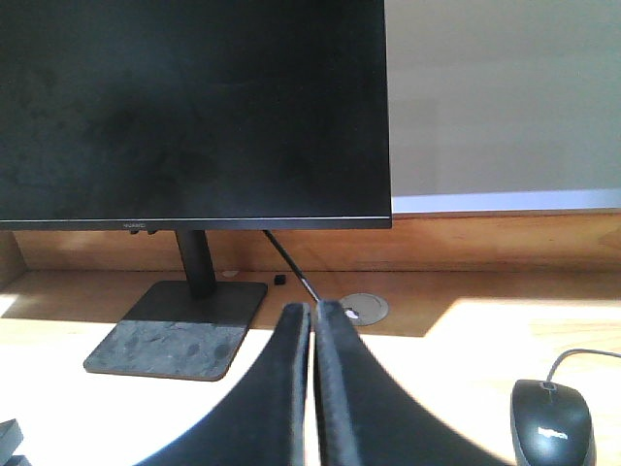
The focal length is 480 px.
In the comparison between the surface at x=452, y=383 and the surface at x=417, y=426, the closer to the camera is the surface at x=417, y=426.
Depth comparison of the surface at x=74, y=203 and the surface at x=216, y=124: the farther is the surface at x=74, y=203.
Looking at the surface at x=92, y=265 and the surface at x=38, y=66, the camera sits closer to the surface at x=38, y=66.
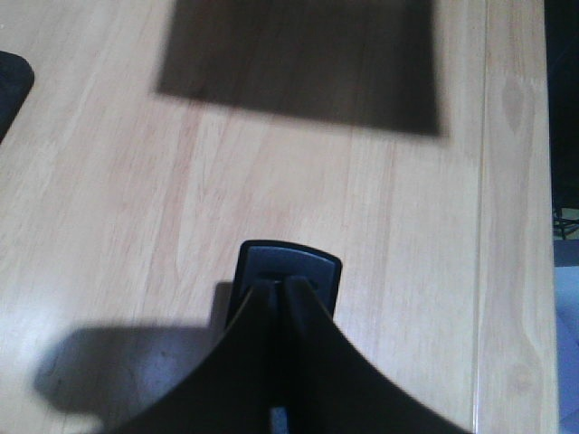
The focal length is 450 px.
In the comparison between the surface at x=495, y=18 and the surface at x=541, y=247, the closer to the camera is the surface at x=541, y=247.
Depth comparison of the surface at x=198, y=389 and the surface at x=392, y=246: the farther is the surface at x=392, y=246.
